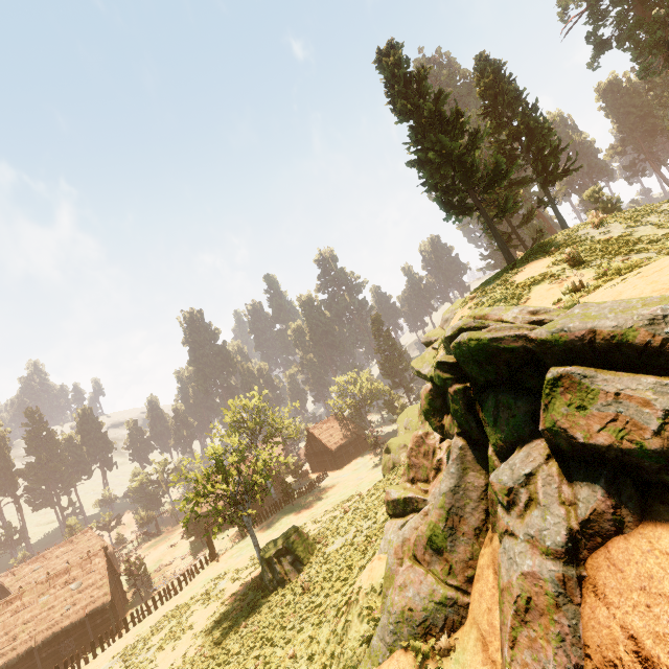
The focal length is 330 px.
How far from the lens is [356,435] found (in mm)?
59688

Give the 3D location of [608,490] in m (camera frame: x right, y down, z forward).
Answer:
(3.55, 2.02, 4.33)

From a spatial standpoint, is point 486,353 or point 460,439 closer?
point 486,353

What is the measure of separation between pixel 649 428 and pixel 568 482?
5.06 feet

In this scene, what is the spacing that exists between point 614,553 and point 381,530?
1469cm

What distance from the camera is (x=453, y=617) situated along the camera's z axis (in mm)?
6691

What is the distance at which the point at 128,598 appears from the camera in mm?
43000

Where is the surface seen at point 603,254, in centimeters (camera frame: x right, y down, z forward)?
(1117, -332, 1388)

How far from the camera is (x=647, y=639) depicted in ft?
11.8

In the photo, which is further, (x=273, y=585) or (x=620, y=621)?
(x=273, y=585)

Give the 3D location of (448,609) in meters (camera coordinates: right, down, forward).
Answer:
(2.31, 5.56, 6.75)

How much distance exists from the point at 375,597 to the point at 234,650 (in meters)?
11.8

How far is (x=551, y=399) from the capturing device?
16.1ft

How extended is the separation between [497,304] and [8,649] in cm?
5042

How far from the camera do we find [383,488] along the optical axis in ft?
77.3

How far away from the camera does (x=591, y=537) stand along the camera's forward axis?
4.40 meters

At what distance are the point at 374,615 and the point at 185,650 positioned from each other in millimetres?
20049

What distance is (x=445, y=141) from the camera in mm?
19141

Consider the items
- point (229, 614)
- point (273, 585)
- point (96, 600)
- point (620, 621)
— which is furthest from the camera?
point (96, 600)

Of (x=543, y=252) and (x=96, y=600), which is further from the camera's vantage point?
(x=96, y=600)

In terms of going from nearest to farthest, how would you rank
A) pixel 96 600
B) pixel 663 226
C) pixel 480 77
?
pixel 663 226
pixel 480 77
pixel 96 600

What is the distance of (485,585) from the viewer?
20.7 feet

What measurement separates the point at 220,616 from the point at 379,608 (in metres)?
19.6
